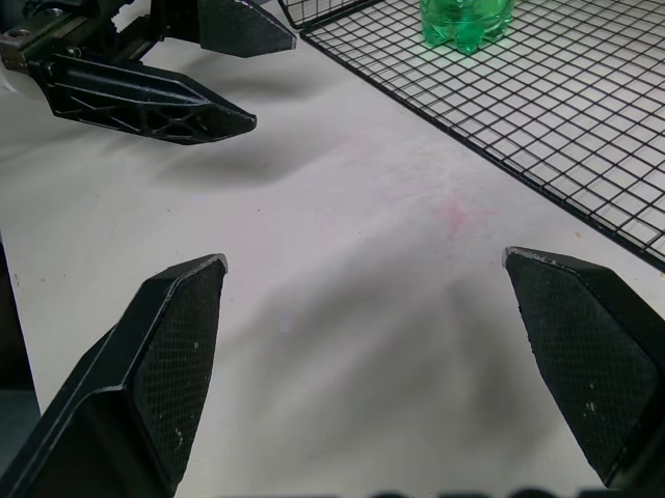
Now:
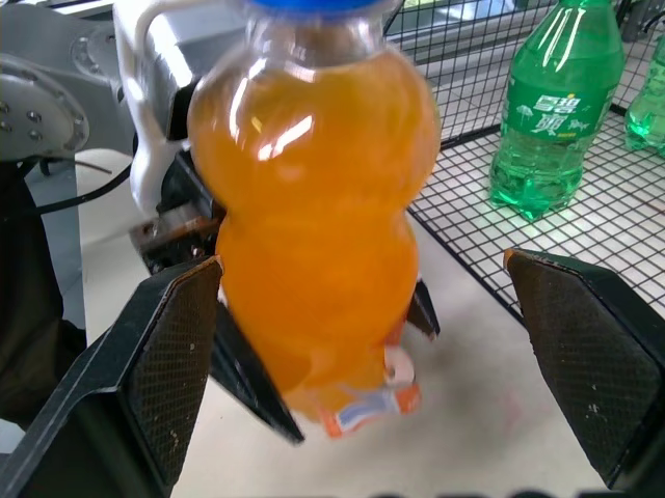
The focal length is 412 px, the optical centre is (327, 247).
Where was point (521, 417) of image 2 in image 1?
[466, 221]
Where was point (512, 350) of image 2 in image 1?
[455, 166]
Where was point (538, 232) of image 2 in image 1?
[476, 62]
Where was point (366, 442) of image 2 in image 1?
[306, 267]
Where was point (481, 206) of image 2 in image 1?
[416, 48]
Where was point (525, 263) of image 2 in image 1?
on the gripper
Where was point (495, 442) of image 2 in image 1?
[441, 246]
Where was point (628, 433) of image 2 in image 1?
on the gripper
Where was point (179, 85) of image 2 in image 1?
out of view
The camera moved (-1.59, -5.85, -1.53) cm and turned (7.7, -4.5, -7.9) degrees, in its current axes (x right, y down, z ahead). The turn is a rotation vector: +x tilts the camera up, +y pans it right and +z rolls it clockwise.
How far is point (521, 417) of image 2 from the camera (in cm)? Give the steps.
Match in image 1: (466, 221)
Lens distortion: small
With the camera's turn undone = (466, 221) rotated by (-7.7, 4.5, 7.9) degrees = (502, 299)
Parallax in y = 299 - 417 = -118 px
Pixels from centre = 299 - 247 = 52 px
Depth = (focal length * move down - pixels from centre * move ahead) / parallax = (412 * (-5.85) - 52 * (-1.53)) / (-118) = (-2410.2 - (-79.56)) / (-118) = -2330.64 / (-118) = 19.8 cm
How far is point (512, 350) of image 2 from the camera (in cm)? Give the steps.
Match in image 1: (455, 166)
Lens distortion: small
With the camera's turn undone = (455, 166) rotated by (-7.7, 4.5, 7.9) degrees = (496, 241)
Parallax in y = 241 - 350 = -109 px
Pixels from centre = 241 - 247 = -6 px
Depth = (focal length * move down - pixels from centre * move ahead) / parallax = (412 * (-5.85) - (-6) * (-1.53)) / (-109) = (-2410.2 - 9.18) / (-109) = -2419.38 / (-109) = 22.2 cm
